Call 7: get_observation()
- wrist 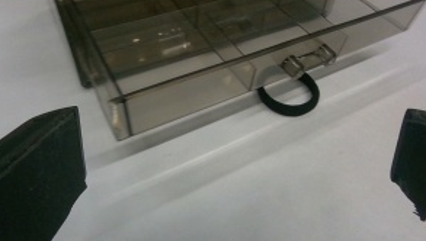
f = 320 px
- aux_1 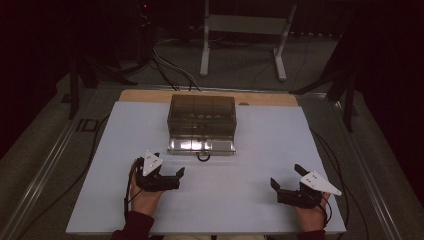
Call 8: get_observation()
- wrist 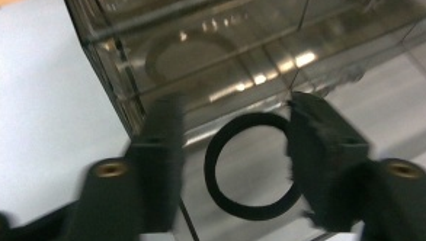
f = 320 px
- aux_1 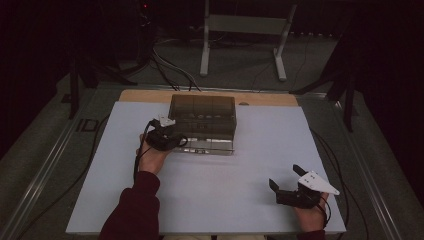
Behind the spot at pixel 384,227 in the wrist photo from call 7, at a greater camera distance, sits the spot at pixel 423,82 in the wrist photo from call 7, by 8 cm.
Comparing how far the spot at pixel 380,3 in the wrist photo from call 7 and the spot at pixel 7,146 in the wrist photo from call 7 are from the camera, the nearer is the spot at pixel 7,146 in the wrist photo from call 7.
